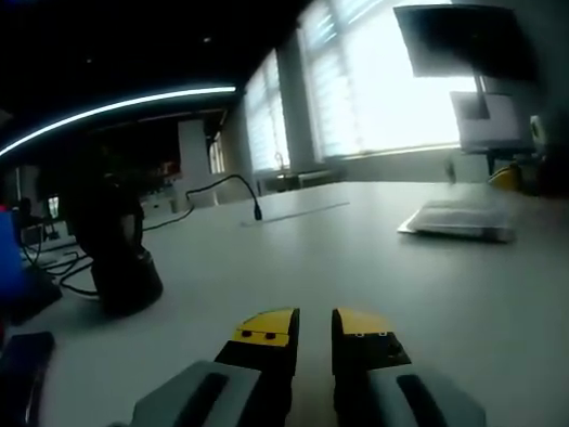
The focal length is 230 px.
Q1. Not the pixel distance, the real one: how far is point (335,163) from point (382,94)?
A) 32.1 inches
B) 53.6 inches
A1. A

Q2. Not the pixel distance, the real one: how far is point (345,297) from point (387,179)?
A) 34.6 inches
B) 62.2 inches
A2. B

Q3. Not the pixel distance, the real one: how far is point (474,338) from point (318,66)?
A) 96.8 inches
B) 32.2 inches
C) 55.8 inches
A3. A

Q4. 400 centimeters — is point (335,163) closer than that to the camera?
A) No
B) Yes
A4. B

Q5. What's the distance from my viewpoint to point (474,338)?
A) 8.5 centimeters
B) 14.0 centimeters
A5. A

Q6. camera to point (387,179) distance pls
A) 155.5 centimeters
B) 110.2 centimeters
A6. A

